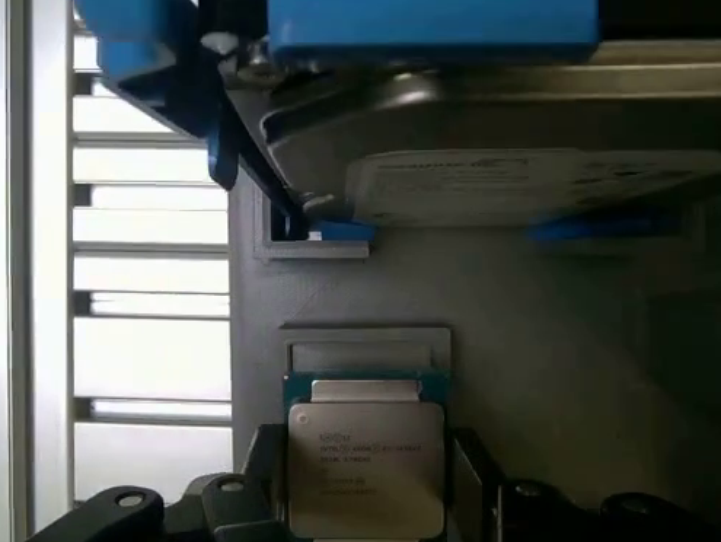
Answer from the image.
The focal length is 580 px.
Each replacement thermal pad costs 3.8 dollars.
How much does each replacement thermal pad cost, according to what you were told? Each replacement thermal pad costs 3.8 dollars.
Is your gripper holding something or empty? Holding something
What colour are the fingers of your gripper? Black
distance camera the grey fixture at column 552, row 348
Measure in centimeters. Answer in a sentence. The camera depth at the grey fixture at column 552, row 348 is 20.3 centimetres.
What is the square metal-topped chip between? Your gripper's fingers
